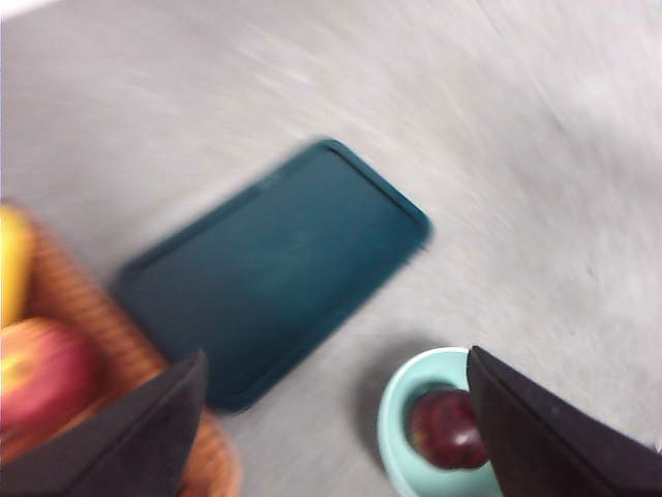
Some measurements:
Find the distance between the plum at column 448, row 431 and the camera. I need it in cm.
32.2 cm
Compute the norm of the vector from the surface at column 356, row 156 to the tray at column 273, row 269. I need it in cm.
15.9 cm
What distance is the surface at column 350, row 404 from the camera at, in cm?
37.9 cm
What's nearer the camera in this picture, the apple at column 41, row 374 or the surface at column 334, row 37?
The apple at column 41, row 374
